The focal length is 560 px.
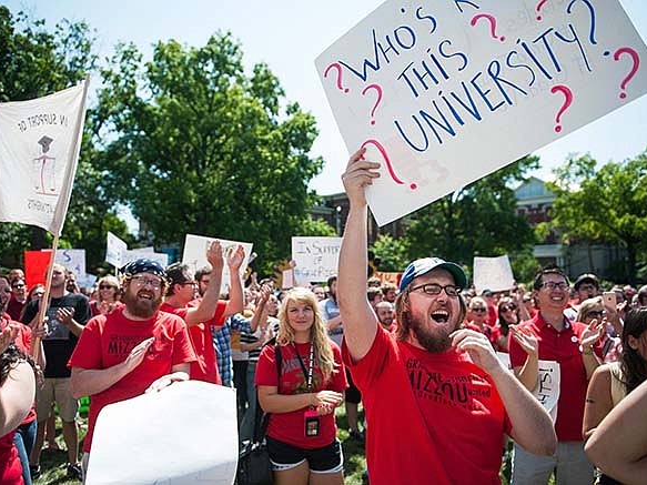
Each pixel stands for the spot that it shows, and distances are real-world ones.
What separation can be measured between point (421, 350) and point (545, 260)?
6803 centimetres

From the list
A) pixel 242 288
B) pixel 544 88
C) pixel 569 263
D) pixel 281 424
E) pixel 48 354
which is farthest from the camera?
pixel 569 263

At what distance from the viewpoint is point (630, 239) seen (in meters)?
41.6

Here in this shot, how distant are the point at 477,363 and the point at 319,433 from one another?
87.1 inches

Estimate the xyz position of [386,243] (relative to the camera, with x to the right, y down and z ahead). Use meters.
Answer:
(5.41, 0.10, 47.87)

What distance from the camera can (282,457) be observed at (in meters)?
3.98

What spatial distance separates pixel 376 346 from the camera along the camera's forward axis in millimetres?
2265

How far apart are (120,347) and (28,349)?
0.60 m

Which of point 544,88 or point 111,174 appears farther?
point 111,174

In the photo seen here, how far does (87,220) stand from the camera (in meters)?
26.3

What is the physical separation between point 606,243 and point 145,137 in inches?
1915

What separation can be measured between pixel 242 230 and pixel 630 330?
2461cm

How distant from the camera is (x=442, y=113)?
2.21 meters

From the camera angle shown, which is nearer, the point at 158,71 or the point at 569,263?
the point at 158,71

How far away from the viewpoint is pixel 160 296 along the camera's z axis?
12.0 feet

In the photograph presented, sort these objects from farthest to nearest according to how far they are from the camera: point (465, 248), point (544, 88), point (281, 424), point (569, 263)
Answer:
1. point (569, 263)
2. point (465, 248)
3. point (281, 424)
4. point (544, 88)

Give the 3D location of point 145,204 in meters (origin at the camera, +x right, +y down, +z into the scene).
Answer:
(-8.41, -1.79, 26.43)

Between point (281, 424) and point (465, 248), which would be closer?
point (281, 424)

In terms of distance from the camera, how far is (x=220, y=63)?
1143 inches

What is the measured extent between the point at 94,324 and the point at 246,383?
3.95m

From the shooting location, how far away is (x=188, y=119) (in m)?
27.1

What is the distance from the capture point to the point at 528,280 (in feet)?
167

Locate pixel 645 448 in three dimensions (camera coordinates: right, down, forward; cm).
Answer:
(84, 54, 146)
